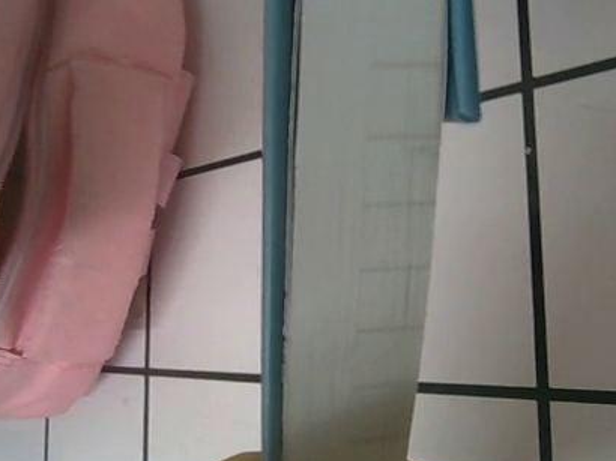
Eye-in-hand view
Question: What's the spatial distance between point x=184, y=128 and the thin blue book @ x=358, y=203?
Answer: 27.2 cm

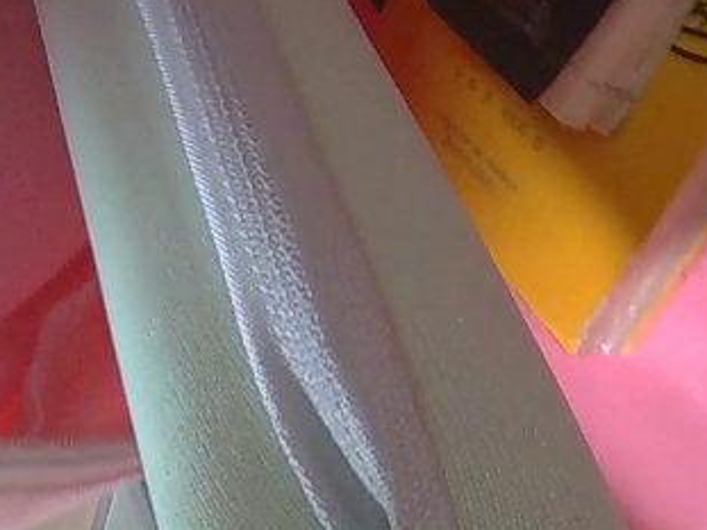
Question: What's the spatial distance between the yellow book @ x=546, y=171 and the pale green pencil case @ x=369, y=490?
Answer: 15.5 cm

